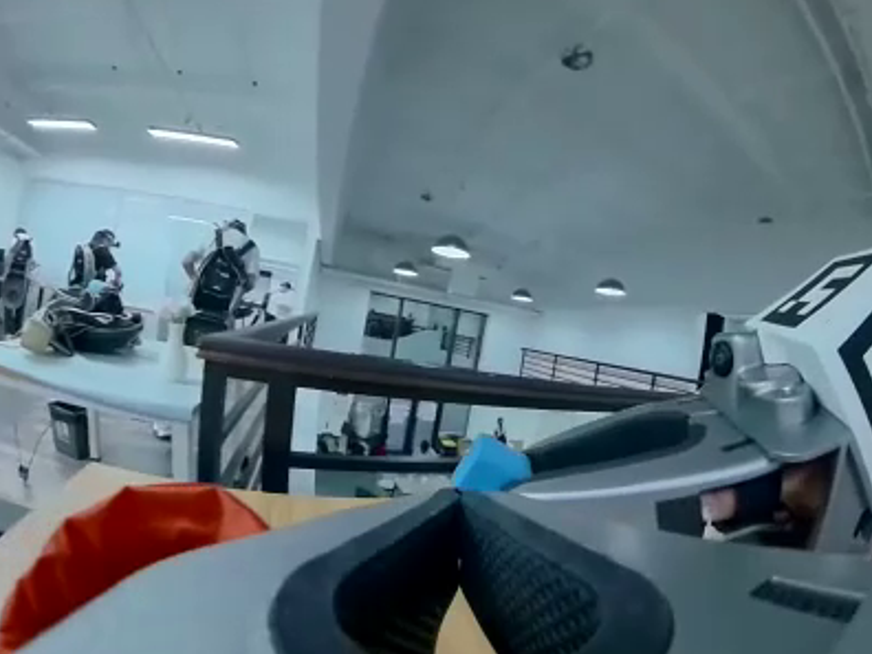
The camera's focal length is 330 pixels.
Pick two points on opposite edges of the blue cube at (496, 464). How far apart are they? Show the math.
Physical size ~ 3.4 cm
Endpoints: (456, 464), (529, 464)
Size in the image = 529 - 456 = 73 px
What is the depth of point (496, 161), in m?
3.945
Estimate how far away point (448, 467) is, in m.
0.810
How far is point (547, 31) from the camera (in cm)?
201.4
